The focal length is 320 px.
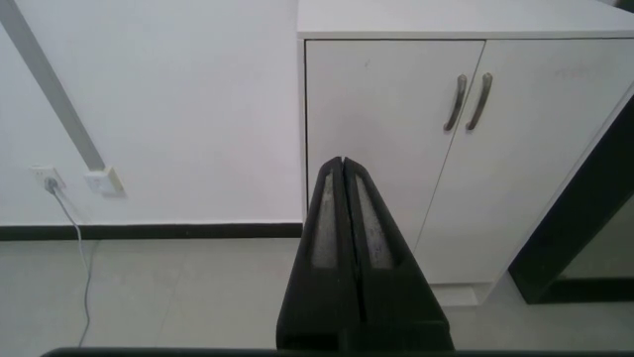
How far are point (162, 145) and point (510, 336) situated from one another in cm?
96.1

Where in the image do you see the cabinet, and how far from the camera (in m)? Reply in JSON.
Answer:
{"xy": [397, 129], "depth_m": 0.455}

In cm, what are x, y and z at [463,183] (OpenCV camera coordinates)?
(24.4, 0.3, 53.6)

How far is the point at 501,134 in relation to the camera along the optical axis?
47.2 cm

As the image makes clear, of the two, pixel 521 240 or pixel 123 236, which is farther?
pixel 123 236

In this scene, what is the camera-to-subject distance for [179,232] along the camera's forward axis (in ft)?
3.102

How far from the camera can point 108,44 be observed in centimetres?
60.3

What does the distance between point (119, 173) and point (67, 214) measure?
0.239 metres

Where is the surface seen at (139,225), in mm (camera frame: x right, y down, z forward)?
(-505, 124, 926)

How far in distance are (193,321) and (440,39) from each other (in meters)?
0.802

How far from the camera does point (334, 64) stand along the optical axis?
38.5 centimetres

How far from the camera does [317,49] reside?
37.0 cm

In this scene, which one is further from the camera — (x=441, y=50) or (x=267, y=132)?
(x=267, y=132)

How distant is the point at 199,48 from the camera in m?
0.614

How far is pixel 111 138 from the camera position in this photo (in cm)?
73.6

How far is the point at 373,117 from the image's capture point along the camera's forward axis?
1.440 ft

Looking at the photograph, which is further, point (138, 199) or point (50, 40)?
point (138, 199)

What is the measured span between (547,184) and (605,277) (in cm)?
49.1
